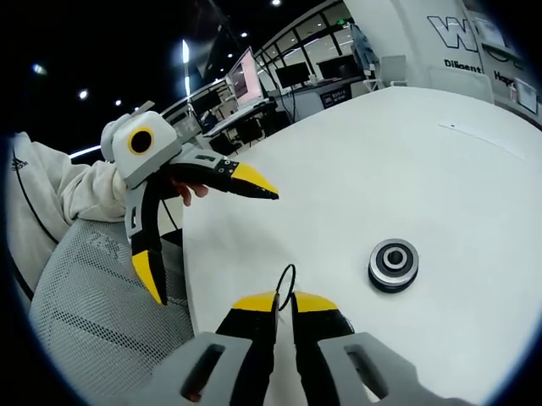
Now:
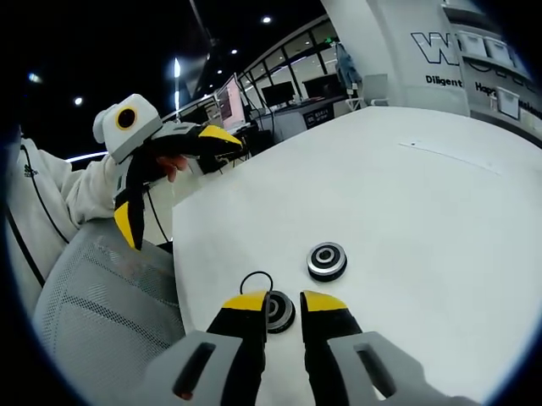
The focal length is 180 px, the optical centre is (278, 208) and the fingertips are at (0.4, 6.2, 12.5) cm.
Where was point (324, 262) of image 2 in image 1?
[394, 268]
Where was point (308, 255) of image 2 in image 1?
[372, 254]
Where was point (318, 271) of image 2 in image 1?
[386, 280]
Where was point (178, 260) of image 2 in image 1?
[187, 254]
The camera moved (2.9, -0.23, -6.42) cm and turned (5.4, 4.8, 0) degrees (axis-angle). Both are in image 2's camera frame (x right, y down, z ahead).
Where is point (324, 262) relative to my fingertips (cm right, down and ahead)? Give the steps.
In image 1: (394, 268)
Lens distortion: too large to triangulate
Depth ≈ 17.3 cm
Right of the camera ≈ 4.7 cm
Down from the camera ≈ 5.5 cm
From the fingertips = (right, down, depth) - fingertips = (4.7, 5.5, 17.3) - (0.4, 6.2, 12.5) = (4.3, -0.7, 4.8) cm
Is that point where the fingertips would close? no
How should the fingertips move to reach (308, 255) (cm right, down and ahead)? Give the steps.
In image 1: (372, 254)
Lens distortion: too large to triangulate
Depth ≈ 19.1 cm
Right of the camera ≈ 3.3 cm
Down from the camera ≈ 5.2 cm
From the fingertips = (right, down, depth) - fingertips = (3.3, 5.2, 19.1) - (0.4, 6.2, 12.5) = (2.9, -1.0, 6.6) cm
Is that point where the fingertips would close? no
